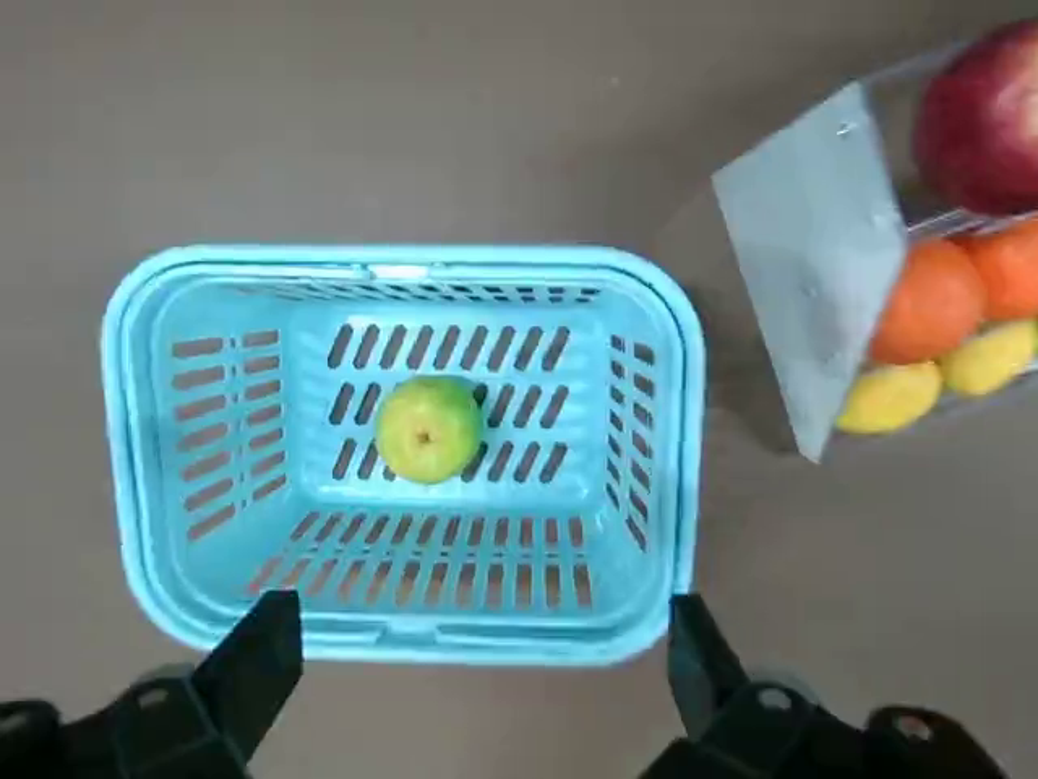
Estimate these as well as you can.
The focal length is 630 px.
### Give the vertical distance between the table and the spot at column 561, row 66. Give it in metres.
0.000 metres

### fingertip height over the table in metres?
0.359 metres

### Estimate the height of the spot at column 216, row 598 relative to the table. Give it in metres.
0.151 metres

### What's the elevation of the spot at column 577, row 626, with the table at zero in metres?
0.158 metres

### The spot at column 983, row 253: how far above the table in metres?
0.144 metres

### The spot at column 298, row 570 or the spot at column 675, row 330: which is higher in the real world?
the spot at column 675, row 330

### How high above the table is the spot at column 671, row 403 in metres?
0.171 metres

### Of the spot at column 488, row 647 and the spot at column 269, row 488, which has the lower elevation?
the spot at column 269, row 488

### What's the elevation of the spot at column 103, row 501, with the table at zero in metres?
0.000 metres

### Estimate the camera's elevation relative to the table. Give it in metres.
0.505 metres

